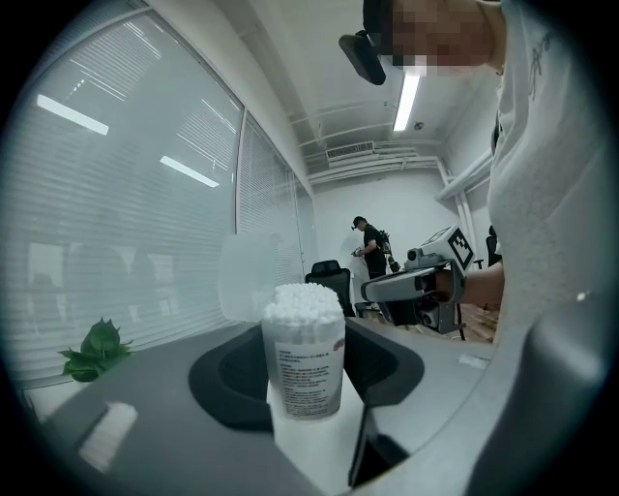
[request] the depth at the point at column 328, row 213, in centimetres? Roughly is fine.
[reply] 300 centimetres
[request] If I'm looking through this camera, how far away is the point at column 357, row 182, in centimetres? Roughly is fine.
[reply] 295 centimetres
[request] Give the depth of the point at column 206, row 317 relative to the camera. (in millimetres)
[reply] 506 millimetres
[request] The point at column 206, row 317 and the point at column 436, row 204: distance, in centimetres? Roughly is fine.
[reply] 385 centimetres
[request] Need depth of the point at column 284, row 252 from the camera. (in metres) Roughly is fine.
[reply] 1.36 metres
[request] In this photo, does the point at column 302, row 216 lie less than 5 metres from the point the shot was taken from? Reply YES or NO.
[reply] YES
